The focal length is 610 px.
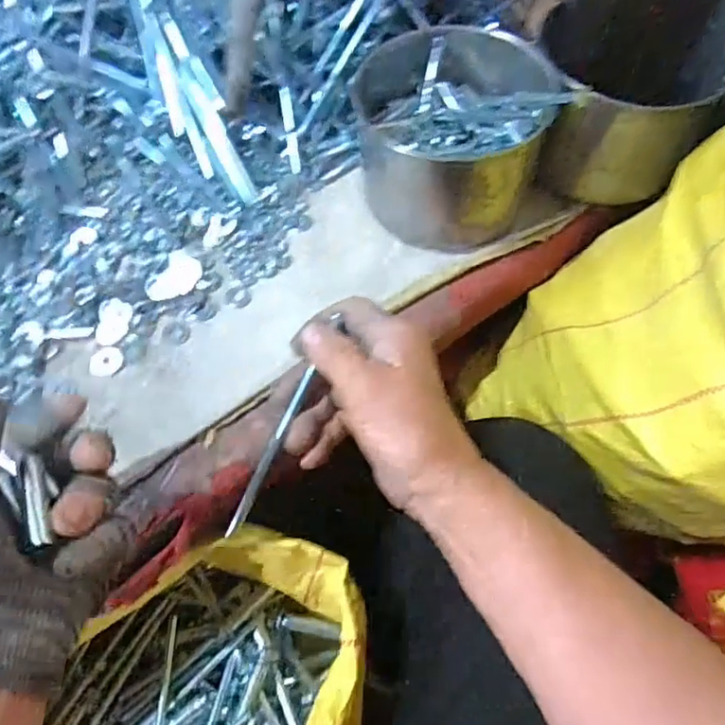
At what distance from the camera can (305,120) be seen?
0.486 metres

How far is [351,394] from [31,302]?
0.258m

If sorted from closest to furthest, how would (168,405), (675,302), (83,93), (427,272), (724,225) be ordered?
(724,225) → (675,302) → (168,405) → (427,272) → (83,93)

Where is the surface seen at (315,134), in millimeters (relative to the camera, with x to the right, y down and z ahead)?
(-37, -182, 491)

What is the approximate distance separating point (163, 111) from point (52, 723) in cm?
47.0

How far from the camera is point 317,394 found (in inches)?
14.43

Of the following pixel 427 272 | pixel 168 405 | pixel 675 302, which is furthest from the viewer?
pixel 427 272

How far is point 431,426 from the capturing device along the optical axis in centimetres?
31.0

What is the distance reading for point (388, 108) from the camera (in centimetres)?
44.9

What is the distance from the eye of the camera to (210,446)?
0.394 m

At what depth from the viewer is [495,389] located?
0.488 m

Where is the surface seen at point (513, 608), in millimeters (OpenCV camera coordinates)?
(76, 124, 309)

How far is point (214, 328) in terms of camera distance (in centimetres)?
43.7

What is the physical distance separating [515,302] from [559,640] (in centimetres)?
26.2

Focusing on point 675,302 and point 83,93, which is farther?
point 83,93

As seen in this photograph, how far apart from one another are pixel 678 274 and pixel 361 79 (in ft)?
0.901

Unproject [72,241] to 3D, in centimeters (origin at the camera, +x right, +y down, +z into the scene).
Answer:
(-21.4, -8.9, 45.2)

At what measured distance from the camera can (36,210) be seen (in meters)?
0.456

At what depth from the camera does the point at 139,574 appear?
0.374 m

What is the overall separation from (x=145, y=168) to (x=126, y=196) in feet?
0.096

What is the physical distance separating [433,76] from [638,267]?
0.647ft

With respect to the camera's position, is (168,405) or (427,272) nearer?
(168,405)
